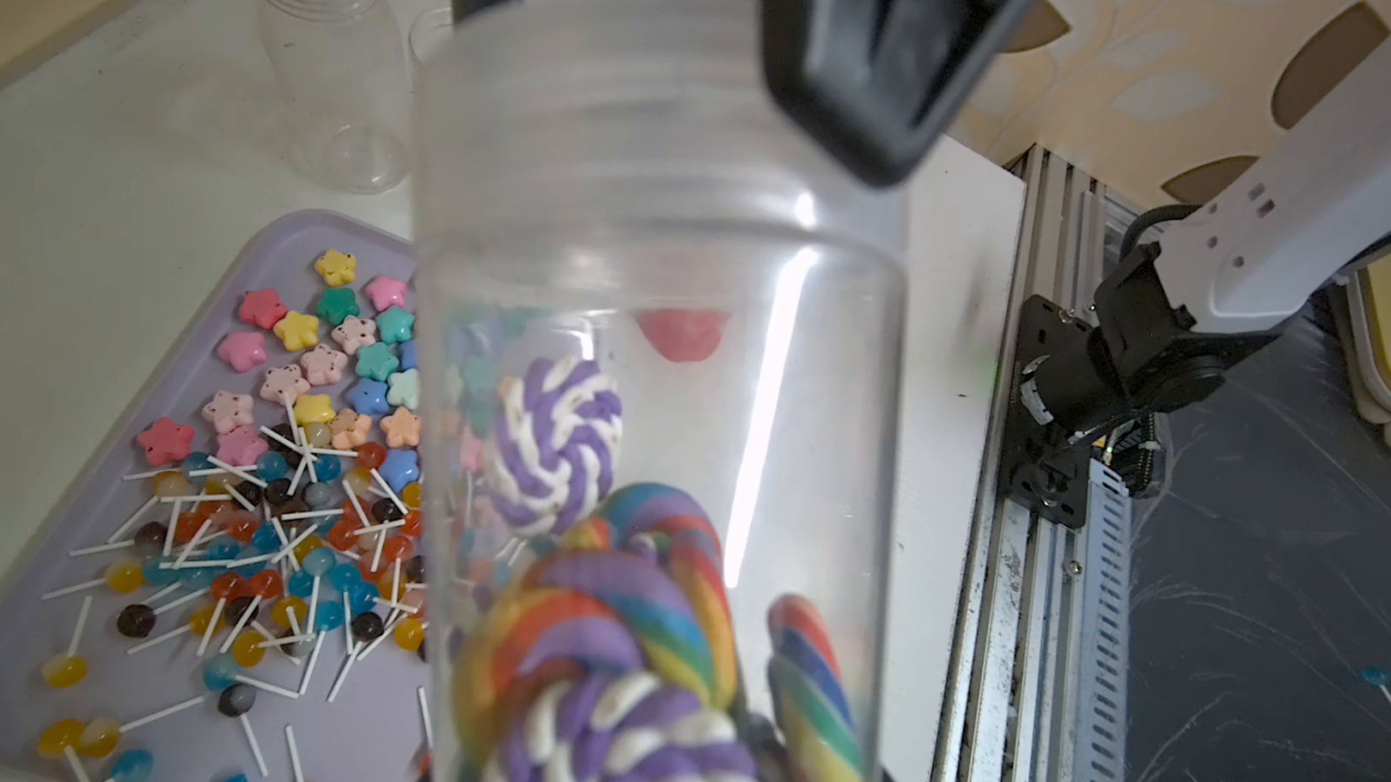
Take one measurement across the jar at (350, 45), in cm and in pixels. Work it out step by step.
Real size: about 7.2 cm
Endpoints: (274, 70), (397, 30)
Size in pixels = sqrt((397 - 274)^2 + (70 - 30)^2) = 129 px
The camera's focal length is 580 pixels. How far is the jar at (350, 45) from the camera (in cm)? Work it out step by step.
Depth = focal length * real size / size in pixels = 580 * 7.2 / 129 = 32.4 cm
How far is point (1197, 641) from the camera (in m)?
0.428
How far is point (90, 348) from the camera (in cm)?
32.2
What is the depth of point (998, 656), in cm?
38.8
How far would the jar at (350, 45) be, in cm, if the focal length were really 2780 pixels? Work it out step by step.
Depth = focal length * real size / size in pixels = 2780 * 7.2 / 129 = 155.2 cm
